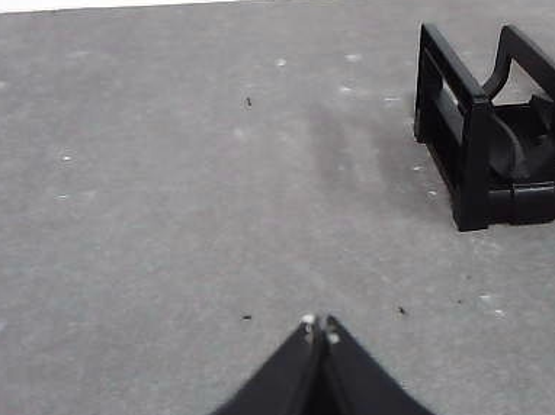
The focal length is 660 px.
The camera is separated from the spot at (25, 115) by 51.2 centimeters.
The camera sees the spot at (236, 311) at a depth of 31.5 centimeters.
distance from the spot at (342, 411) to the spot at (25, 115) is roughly 47.3 centimeters
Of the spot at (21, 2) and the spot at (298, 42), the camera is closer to the spot at (298, 42).
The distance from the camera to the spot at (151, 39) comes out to 64.5 centimeters.
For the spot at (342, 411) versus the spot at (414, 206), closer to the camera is the spot at (342, 411).
